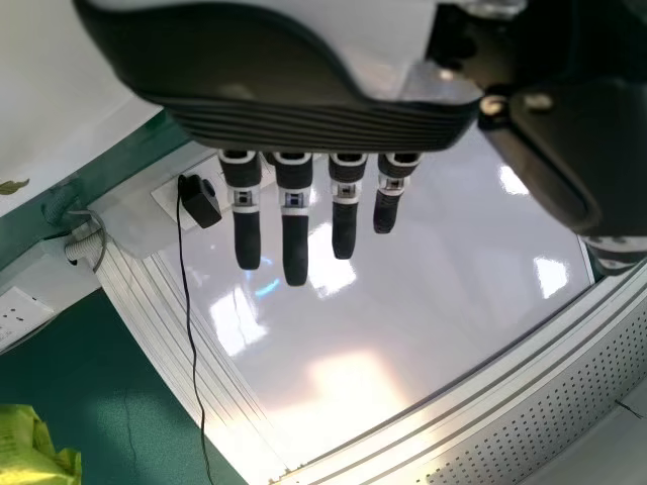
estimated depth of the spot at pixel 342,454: 55.3 cm.
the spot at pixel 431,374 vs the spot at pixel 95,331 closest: The spot at pixel 95,331.
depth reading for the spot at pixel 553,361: 60.0 cm.
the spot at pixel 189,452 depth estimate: 54.8 cm.
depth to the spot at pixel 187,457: 54.9 cm.
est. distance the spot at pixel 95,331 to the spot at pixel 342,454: 41.3 cm.
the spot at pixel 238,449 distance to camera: 53.7 cm.
